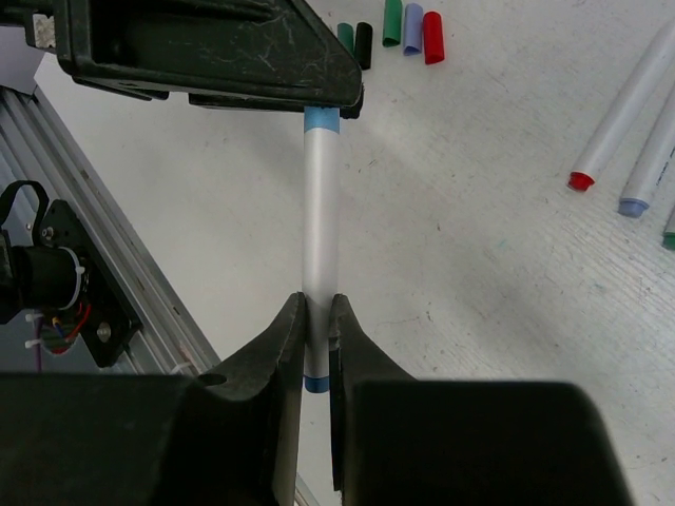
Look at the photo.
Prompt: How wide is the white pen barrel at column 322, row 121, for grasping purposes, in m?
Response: 0.012 meters

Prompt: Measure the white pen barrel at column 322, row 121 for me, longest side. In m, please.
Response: 0.099 meters

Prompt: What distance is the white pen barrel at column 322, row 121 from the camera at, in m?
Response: 0.141 meters

